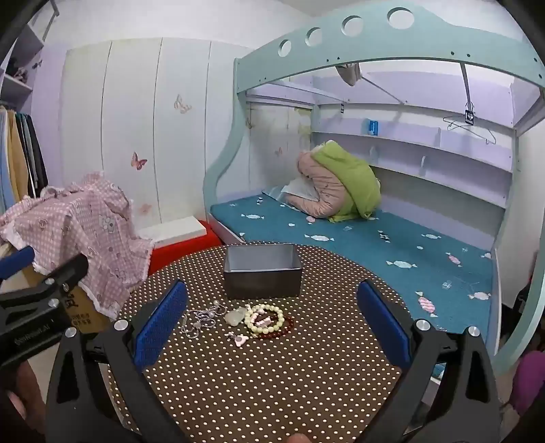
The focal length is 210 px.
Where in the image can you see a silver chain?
[199, 320]

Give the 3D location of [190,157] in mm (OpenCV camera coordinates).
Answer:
(-619, -485, 1458)

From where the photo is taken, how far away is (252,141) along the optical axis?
1719 millimetres

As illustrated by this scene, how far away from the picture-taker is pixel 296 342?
0.29 m

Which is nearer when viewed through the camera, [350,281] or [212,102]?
[350,281]

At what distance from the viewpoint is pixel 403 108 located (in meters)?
1.27

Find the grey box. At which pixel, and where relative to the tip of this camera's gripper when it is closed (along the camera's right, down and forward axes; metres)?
(263, 271), offset (-0.016, 0.051, 0.234)

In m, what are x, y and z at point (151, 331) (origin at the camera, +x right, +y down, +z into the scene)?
(-0.050, 0.046, 0.068)

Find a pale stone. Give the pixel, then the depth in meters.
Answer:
(235, 316), 0.336 meters

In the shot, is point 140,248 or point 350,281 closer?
point 350,281

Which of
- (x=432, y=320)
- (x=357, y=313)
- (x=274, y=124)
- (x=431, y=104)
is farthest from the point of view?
(x=274, y=124)

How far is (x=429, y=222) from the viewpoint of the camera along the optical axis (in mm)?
1319

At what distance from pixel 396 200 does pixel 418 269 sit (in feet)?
2.69

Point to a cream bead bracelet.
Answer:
[265,319]

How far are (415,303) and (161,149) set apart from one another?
1747 mm

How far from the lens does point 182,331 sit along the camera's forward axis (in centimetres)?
29.9

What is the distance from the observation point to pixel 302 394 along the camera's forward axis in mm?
206

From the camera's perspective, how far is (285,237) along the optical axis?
48.62 inches

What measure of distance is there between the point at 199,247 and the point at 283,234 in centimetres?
57.7

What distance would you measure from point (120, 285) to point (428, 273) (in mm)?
1482

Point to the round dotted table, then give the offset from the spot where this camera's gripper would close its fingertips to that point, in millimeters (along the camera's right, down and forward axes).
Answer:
(273,382), offset (0, 183, 97)

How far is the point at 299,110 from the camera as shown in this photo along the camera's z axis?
6.146ft
